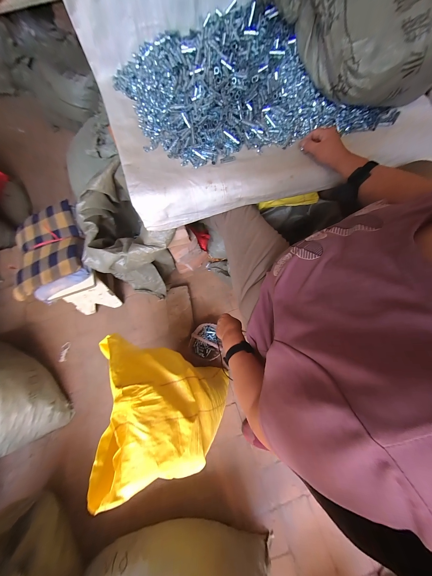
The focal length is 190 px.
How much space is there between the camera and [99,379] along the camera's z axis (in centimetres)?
78.7

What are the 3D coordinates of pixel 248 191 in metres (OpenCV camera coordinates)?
(0.086, -0.256, 0.510)

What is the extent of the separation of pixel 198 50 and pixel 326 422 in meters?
0.881

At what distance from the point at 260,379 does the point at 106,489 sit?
1.135 ft

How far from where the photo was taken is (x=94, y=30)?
48.5cm

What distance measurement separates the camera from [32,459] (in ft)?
2.365

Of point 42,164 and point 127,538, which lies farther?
point 42,164

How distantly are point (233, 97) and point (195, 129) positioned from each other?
0.137 m

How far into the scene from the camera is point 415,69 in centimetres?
44.0

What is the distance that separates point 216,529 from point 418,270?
2.887 ft

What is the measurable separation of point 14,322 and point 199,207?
1036 mm

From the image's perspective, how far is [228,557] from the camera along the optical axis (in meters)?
0.512

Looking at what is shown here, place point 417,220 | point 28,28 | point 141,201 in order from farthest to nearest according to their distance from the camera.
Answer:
point 28,28, point 141,201, point 417,220

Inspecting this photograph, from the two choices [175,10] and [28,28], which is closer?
[175,10]

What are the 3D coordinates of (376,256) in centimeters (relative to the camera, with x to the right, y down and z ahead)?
(17.8, -3.5, 21.3)

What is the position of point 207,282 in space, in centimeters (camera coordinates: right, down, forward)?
(-4.3, -2.9, 94.5)

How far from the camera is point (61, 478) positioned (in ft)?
2.294

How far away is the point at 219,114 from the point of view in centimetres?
51.6

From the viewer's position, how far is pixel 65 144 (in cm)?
124.7

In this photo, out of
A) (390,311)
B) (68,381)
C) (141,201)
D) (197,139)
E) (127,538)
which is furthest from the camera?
(68,381)

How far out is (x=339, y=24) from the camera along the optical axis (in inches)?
16.69

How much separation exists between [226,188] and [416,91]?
1.807 ft

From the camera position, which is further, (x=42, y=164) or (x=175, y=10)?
(x=42, y=164)
